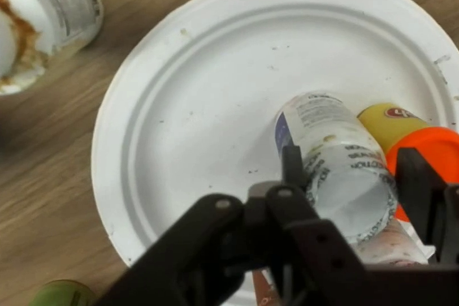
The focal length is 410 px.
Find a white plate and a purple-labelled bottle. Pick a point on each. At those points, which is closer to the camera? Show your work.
White plate: pixel (183, 108), depth ≈ 22.7 cm
Purple-labelled bottle: pixel (340, 150), depth ≈ 16.0 cm
Depths: 16.0 < 22.7
Closer to the camera: purple-labelled bottle
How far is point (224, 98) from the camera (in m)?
0.228
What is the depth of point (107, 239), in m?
0.251
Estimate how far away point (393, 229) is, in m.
0.203
